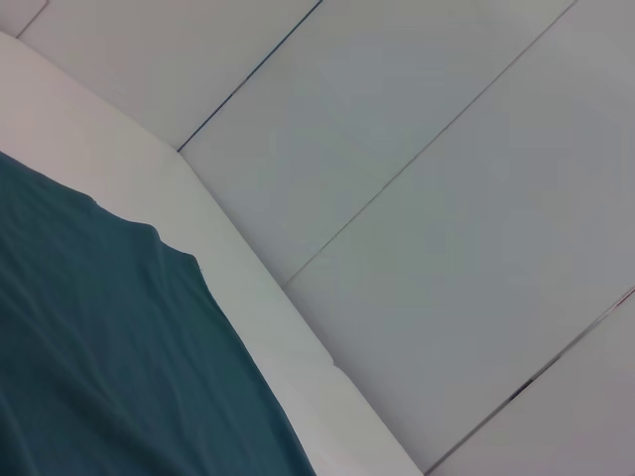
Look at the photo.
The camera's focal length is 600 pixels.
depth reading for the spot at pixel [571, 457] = 31.4in.
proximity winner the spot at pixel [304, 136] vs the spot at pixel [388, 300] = The spot at pixel [388, 300].
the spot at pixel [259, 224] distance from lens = 44.0in.
